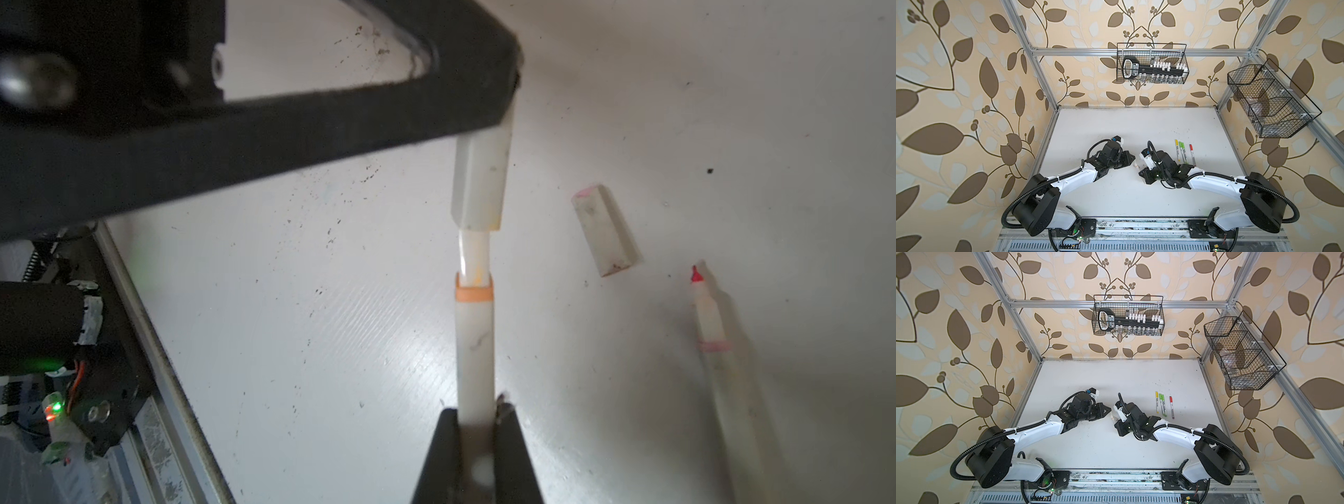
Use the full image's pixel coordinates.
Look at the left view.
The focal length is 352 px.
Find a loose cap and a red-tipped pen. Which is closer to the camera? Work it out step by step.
Loose cap: at (605, 231), depth ≈ 15.6 cm
Red-tipped pen: at (715, 356), depth ≈ 12.8 cm
Compare the depths: 12.8 < 15.6
Answer: red-tipped pen
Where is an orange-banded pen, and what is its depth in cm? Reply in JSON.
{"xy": [474, 346], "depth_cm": 8.0}
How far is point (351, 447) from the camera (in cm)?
19.0
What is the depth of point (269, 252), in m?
0.244
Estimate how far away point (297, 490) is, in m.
0.197
